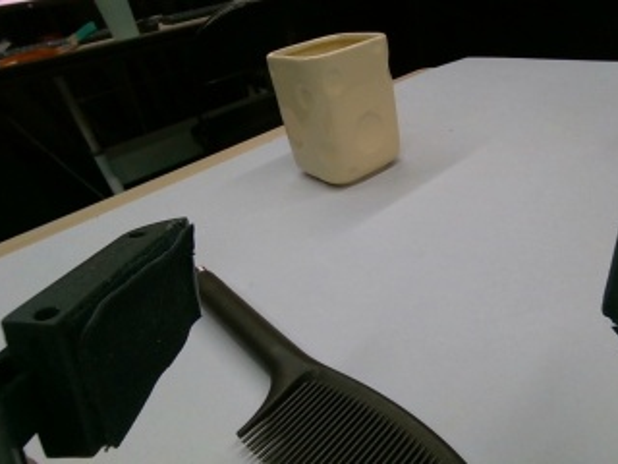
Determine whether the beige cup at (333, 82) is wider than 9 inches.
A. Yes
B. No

B.

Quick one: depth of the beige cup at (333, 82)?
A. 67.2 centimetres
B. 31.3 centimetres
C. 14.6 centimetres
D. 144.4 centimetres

B.

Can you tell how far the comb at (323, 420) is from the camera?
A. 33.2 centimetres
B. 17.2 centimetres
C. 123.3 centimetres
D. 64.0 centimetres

B.

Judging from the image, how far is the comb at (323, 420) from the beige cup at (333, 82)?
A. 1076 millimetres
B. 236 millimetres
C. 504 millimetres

B.

